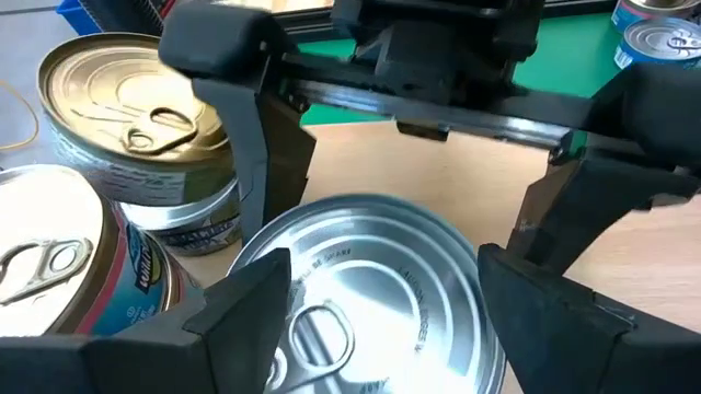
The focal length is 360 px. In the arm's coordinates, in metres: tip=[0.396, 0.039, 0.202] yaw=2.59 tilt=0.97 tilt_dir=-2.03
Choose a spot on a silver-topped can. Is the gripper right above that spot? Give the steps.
Silver-topped can: pixel (362, 273)
Spot straight below the gripper: (390, 286)
Offset right in the image ≈ -0.010 m
Offset up in the image ≈ 0.005 m
Image right, in the arm's axes = (cos(yaw), sin(yaw)) = (cos(2.59), sin(2.59)) = (-0.852, 0.524)
Image up, in the arm's axes = (-sin(yaw), cos(yaw)) = (-0.524, -0.852)
Move = offset right · image right + offset up · image up = -0.010 · (-0.852, 0.524) + 0.005 · (-0.524, -0.852) = (0.006, -0.010) m
Goal = tip + move = (0.396, 0.039) + (0.006, -0.010) = (0.402, 0.029) m
Distance to move = √(0.006² + (-0.010)²) = 0.012 m
Lined up (within 0.02 m)? 0.012 < 0.02, so yes
